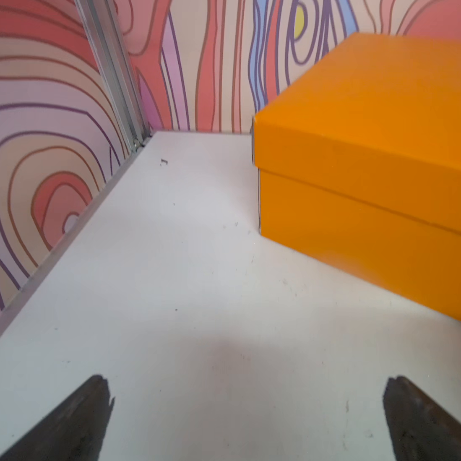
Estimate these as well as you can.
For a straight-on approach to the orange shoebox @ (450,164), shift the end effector 0.118 metres right and 0.048 metres up.
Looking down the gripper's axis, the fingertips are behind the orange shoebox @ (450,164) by 0.098 metres.
